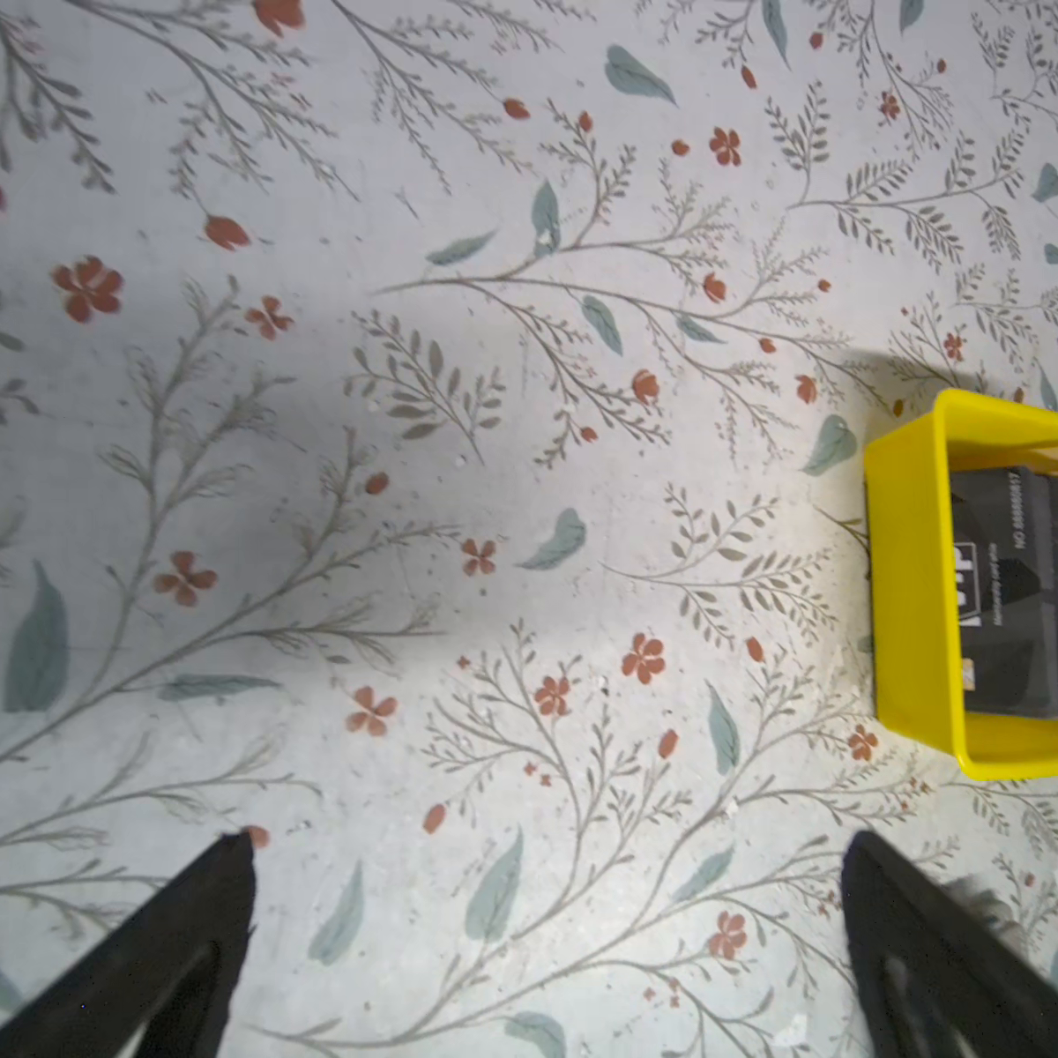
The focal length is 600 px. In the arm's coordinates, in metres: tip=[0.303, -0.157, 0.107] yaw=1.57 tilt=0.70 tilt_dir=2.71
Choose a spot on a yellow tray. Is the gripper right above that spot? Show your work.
Yellow tray: at (977, 431)
Where the gripper would land: (435, 758)
Gap right in the picture ≈ 0.211 m
Gap up in the picture ≈ 0.110 m
Picture right, in the arm's axes = (cos(yaw), sin(yaw)) = (cos(1.57), sin(1.57)) = (0.001, 1.000)
Picture up, in the arm's axes = (-sin(yaw), cos(yaw)) = (-1.000, 0.001)
Move = gap right × picture right + gap up × picture up = 0.211 × (0.001, 1.000) + 0.110 × (-1.000, 0.001) = (-0.110, 0.211) m
New position = tip + move = (0.303, -0.157) + (-0.110, 0.211) = (0.193, 0.054) m
Length of the move = √((-0.110)² + 0.211²) = 0.238 m
Lined up (within 0.02 m)? 0.238 ≥ 0.02, so no
